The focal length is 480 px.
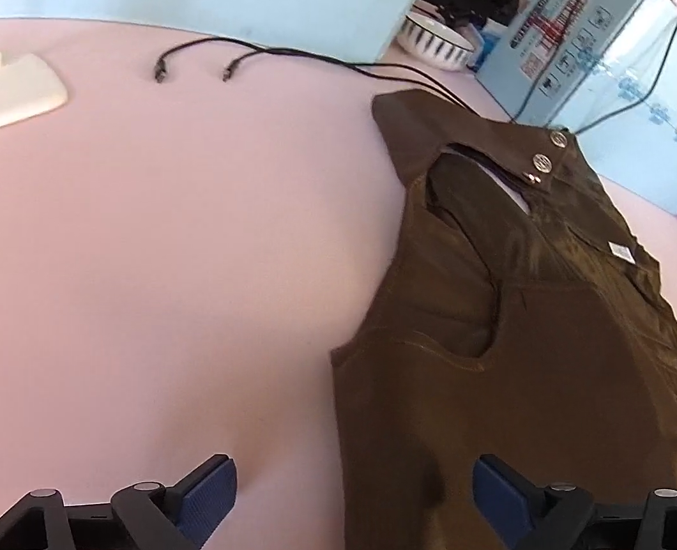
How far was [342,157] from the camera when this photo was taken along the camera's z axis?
1.100ft

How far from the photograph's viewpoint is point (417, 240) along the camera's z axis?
10.88 inches

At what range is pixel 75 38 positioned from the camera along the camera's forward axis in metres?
0.326

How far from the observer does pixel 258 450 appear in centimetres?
16.9

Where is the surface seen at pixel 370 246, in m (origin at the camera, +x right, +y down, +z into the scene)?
(0.019, -0.017, 0.278)

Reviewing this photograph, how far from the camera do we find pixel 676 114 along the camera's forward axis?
0.548 meters

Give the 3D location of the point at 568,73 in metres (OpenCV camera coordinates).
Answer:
(0.277, -0.260, 0.503)

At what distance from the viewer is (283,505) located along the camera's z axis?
15.7 centimetres

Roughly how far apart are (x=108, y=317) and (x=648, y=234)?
0.670 m

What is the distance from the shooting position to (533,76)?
556 millimetres

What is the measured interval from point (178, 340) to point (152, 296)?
0.025 m

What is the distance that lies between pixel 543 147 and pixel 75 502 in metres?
0.503

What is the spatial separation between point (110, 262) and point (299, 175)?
138mm

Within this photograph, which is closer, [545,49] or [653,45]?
[653,45]

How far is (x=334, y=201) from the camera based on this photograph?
294 millimetres

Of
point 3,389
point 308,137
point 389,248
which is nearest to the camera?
point 3,389

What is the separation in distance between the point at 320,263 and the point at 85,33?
12.34 inches

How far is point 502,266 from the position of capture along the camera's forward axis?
0.957 ft

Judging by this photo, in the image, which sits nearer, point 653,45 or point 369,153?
point 369,153

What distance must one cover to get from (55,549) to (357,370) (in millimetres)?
150

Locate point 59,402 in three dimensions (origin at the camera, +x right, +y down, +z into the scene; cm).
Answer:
(-10.3, 4.3, 14.9)

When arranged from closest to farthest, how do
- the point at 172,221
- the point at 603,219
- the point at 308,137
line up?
1. the point at 172,221
2. the point at 308,137
3. the point at 603,219

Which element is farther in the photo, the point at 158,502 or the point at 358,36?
the point at 358,36
